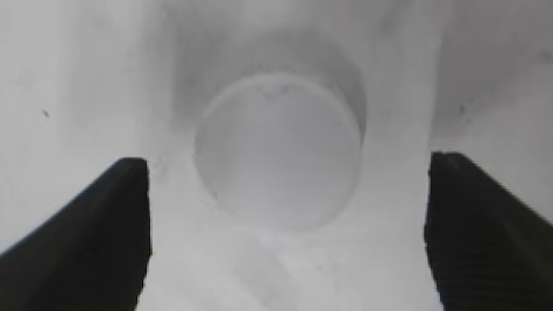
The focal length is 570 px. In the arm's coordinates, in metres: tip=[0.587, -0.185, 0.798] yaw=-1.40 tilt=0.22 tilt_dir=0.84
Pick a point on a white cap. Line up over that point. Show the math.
White cap: pixel (278, 149)
Going straight down, the gripper lands at: (299, 160)
Error right in the picture ≈ -0.006 m
Error up in the picture ≈ 0.003 m
Picture right, in the arm's axes = (cos(yaw), sin(yaw)) = (cos(-1.40), sin(-1.40)) = (0.170, -0.985)
Picture up, in the arm's axes = (-sin(yaw), cos(yaw)) = (0.985, 0.170)
Move = error right · picture right + error up · picture up = -0.006 · (0.170, -0.985) + 0.003 · (0.985, 0.170) = (0.002, 0.006) m
New position = tip + move = (0.587, -0.185) + (0.002, 0.006) = (0.589, -0.179) m
Distance to move = √(0.002² + 0.006²) = 0.006 m
Already lined up (within 0.02 m)? 0.006 < 0.02, so yes
